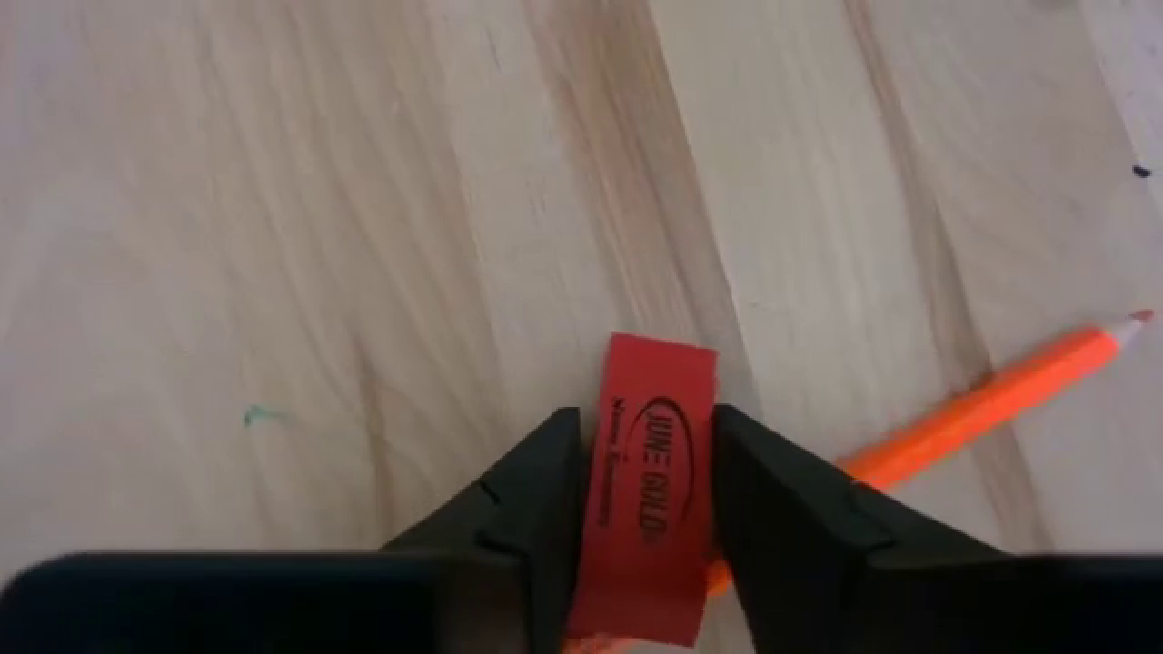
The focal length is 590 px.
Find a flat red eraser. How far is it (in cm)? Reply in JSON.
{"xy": [649, 476], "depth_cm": 8.8}
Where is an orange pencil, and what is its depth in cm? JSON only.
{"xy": [991, 409], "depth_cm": 9.1}
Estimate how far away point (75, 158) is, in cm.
9.1
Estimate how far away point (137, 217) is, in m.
0.090
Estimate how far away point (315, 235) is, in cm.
9.1
